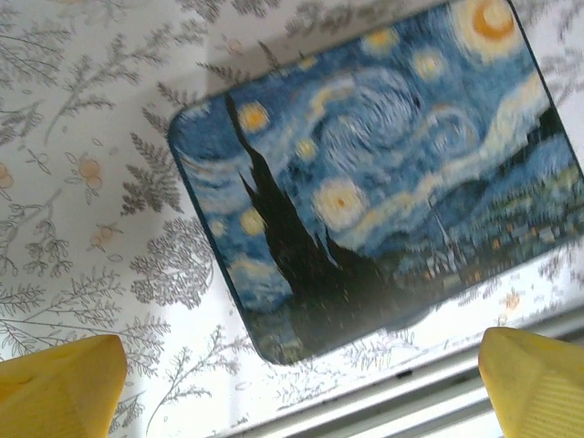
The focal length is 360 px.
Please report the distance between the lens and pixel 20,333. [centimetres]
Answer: 23.1 cm
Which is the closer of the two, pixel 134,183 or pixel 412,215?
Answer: pixel 412,215
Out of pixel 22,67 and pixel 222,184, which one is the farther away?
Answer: pixel 22,67
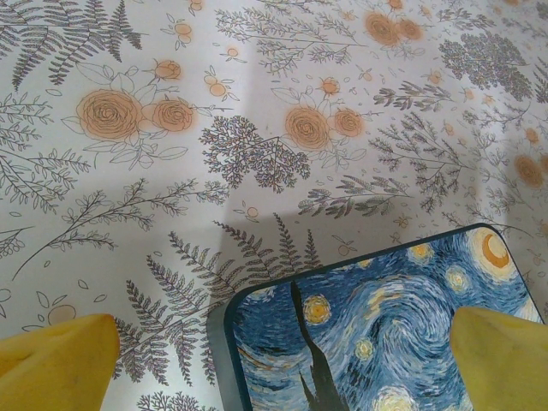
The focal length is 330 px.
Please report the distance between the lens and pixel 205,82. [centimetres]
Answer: 25.8 cm
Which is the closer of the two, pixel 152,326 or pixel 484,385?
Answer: pixel 484,385
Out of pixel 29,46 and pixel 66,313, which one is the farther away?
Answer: pixel 29,46
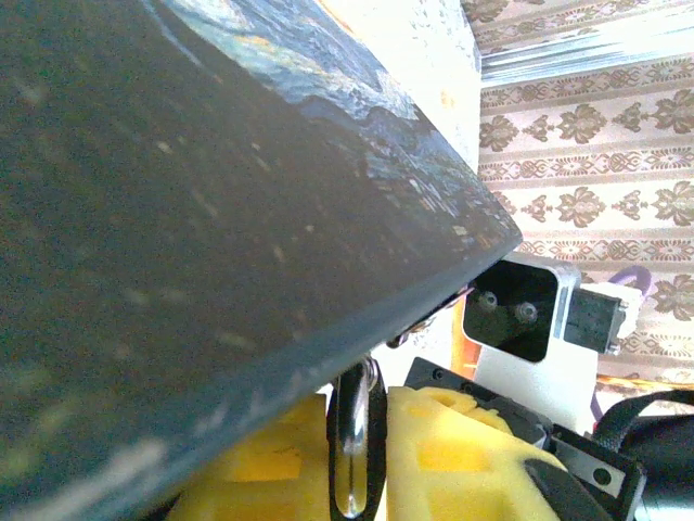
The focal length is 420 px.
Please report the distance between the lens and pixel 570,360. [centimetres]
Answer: 17.6 cm
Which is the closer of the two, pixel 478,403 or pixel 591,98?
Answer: pixel 478,403
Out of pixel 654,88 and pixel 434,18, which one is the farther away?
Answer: pixel 654,88
